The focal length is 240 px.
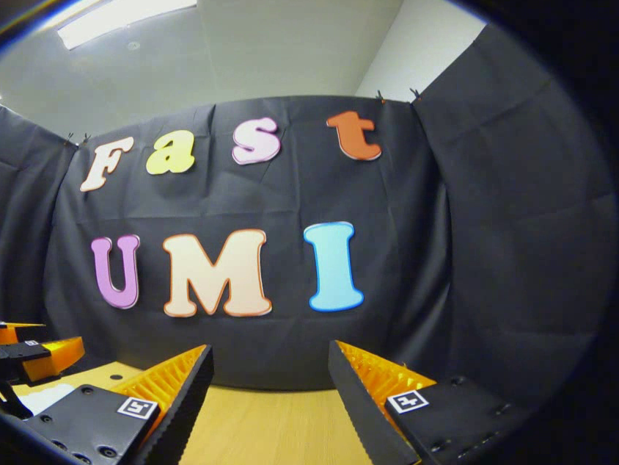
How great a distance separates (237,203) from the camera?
749mm

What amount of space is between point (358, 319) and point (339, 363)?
60.1 cm

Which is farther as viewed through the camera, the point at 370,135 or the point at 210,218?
the point at 370,135

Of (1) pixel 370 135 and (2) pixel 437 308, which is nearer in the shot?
(2) pixel 437 308

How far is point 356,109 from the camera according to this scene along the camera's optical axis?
0.88 metres

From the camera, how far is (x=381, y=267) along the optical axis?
27.96 inches

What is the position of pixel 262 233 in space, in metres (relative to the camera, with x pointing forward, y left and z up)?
(0.729, 0.150, -0.005)

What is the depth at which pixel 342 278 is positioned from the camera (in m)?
0.70

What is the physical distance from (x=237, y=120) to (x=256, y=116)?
0.08 meters

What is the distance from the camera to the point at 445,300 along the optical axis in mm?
704

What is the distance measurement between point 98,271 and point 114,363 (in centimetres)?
47.6

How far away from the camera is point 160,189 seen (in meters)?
0.73

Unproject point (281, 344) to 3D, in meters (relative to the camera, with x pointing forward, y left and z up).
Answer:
(0.641, 0.073, -0.390)

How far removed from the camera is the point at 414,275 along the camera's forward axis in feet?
2.35

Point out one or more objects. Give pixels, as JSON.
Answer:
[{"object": "table", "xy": [269, 435]}]

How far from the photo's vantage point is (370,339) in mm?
664

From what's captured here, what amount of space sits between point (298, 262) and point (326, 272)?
93mm
